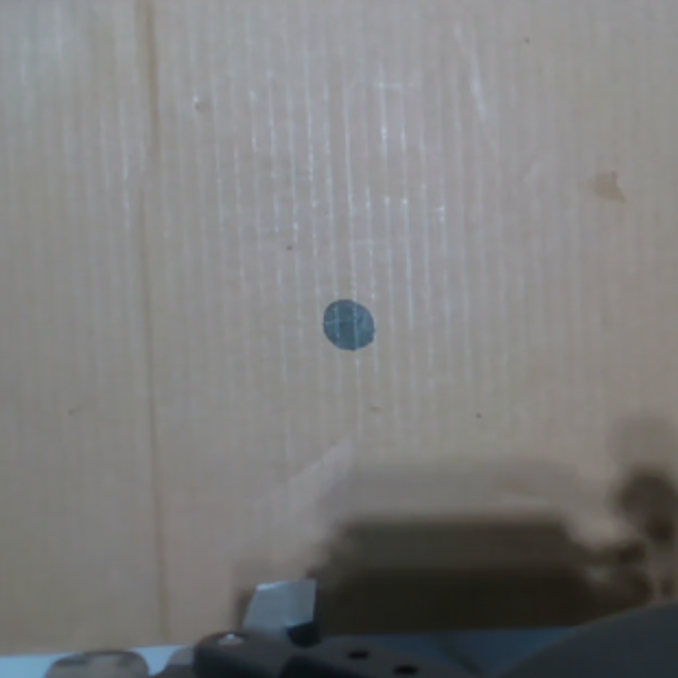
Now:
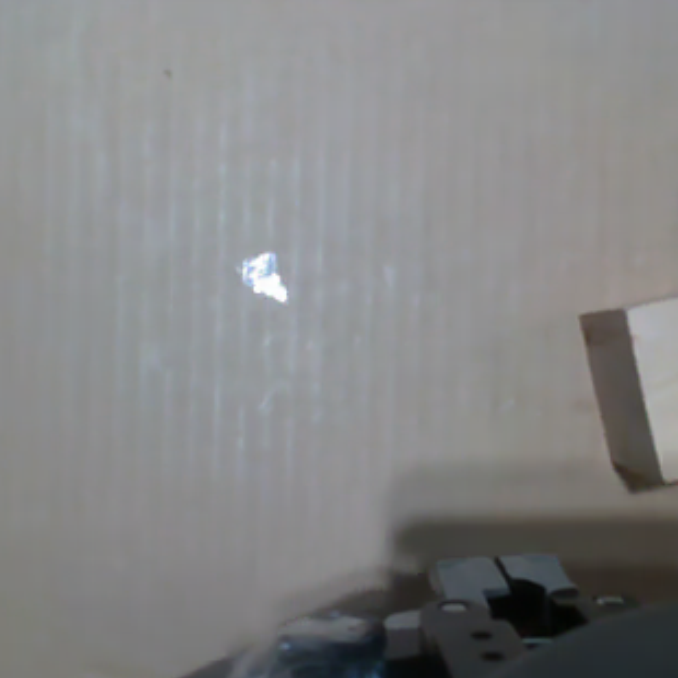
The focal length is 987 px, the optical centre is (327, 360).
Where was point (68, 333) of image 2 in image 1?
[463, 243]
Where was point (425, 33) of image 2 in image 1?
out of view
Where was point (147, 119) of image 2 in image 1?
[512, 77]
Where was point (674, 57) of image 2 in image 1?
out of view
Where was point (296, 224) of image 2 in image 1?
[629, 147]
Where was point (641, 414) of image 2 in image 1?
out of view
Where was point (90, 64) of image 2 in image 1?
[466, 39]
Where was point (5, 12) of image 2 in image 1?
[400, 4]
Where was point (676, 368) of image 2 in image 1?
out of view
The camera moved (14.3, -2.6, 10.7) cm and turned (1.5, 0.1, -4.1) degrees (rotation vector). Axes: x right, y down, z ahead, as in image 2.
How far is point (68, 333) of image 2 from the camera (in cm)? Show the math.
Match in image 1: (463, 243)
Lens distortion: small
With the camera's turn undone = (463, 243) rotated by (-1.5, -0.1, 4.1) degrees = (468, 279)
Parallax in x = 468 - 68 = 400 px
Pixels from centre = 468 - 327 = 141 px
Depth = (focal length * move right - pixels from centre * move ahead) / parallax = (987 * 14.3 - 141 * 10.7) / 400 = (14114.1 - 1508.7) / 400 = 12605.4 / 400 = 31.5 cm
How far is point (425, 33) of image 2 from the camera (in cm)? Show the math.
Match in image 1: out of view, so can't triangulate
Depth: about 31.6 cm
